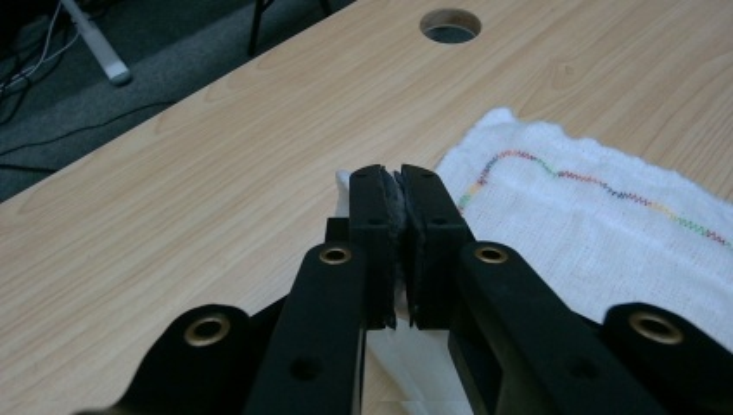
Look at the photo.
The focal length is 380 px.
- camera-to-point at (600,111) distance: 10 inches
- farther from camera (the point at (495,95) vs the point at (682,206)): the point at (495,95)
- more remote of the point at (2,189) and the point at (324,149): the point at (2,189)
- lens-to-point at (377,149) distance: 9 inches
